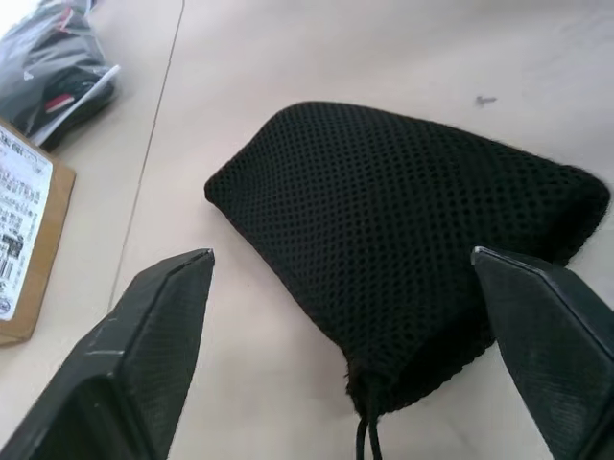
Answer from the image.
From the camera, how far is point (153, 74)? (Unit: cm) It's about 30.5 centimetres away.
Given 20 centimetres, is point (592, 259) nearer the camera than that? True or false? True
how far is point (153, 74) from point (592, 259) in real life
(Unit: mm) approx 320 millimetres
